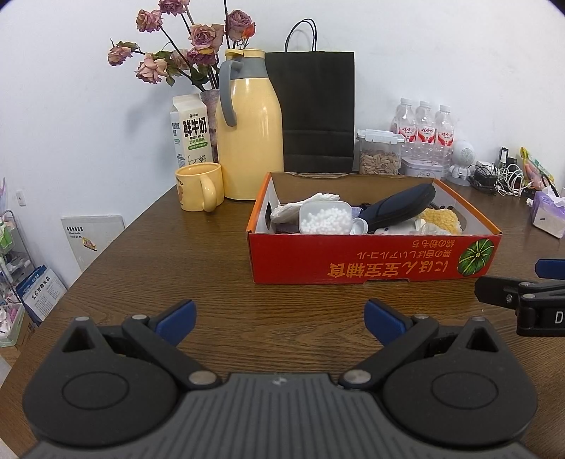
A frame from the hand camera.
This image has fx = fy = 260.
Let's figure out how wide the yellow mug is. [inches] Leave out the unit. 3.6
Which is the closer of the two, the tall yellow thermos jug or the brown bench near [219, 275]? brown bench
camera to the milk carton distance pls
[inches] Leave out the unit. 21.7
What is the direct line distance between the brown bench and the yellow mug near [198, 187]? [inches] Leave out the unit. 8.6
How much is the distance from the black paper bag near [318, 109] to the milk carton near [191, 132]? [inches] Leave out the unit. 11.9
